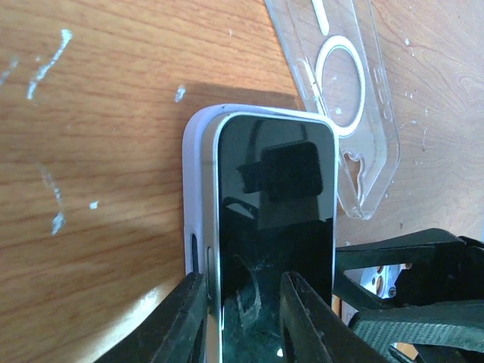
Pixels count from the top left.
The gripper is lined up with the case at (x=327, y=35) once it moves 4.3 centimetres right and 7.7 centimetres up.
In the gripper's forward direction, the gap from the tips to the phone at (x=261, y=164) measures 2.1 centimetres.
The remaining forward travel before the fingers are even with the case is 10.1 centimetres.
